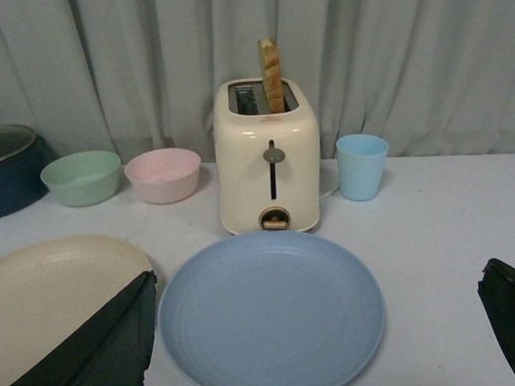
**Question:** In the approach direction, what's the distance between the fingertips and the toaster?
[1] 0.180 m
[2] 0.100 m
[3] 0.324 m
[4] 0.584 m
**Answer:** 3

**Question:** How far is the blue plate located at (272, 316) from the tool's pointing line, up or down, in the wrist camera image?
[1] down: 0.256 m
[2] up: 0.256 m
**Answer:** 1

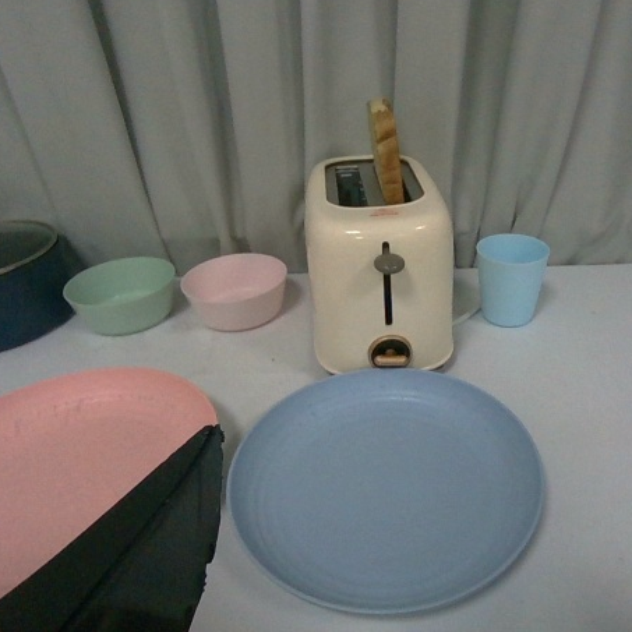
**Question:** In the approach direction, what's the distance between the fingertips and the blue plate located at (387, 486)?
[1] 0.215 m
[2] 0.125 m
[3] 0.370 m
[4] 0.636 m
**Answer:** 1

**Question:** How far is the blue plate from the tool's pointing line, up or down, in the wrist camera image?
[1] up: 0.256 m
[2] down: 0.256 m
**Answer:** 2

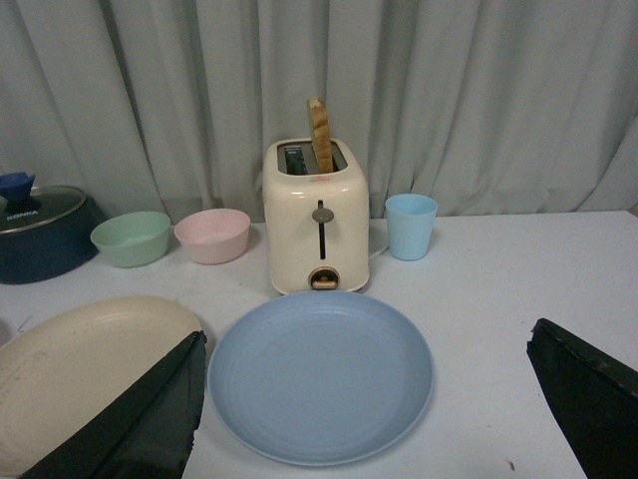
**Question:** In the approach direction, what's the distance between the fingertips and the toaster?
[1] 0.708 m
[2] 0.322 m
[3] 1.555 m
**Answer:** 2

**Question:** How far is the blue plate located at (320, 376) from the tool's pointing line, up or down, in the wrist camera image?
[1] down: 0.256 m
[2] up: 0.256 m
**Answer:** 1

